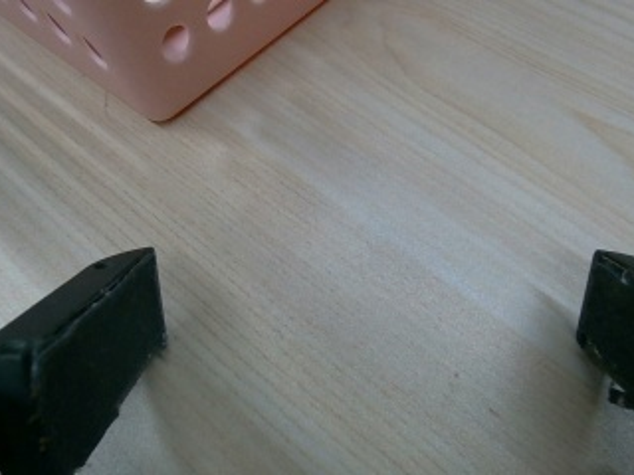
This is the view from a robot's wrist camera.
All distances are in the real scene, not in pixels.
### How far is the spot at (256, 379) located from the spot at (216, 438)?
about 0.014 meters

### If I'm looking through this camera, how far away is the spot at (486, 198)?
about 0.113 meters

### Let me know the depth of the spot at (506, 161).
about 0.119 meters

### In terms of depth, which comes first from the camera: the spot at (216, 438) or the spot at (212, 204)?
the spot at (216, 438)

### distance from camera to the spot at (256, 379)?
about 0.095 meters

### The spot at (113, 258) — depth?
about 0.079 meters

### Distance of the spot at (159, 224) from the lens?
about 0.113 meters

